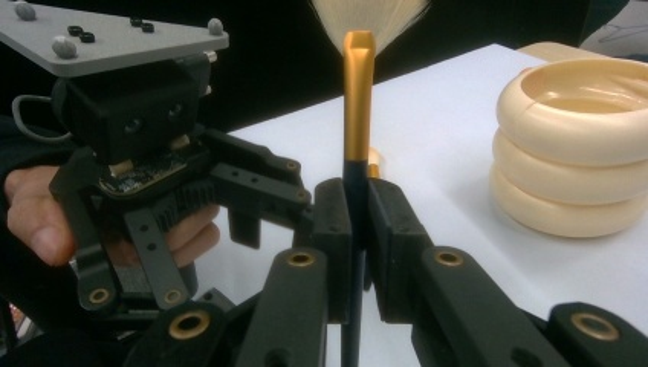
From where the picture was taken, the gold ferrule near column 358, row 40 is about 8.2 cm away.
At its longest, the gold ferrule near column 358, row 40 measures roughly 3.2 cm.
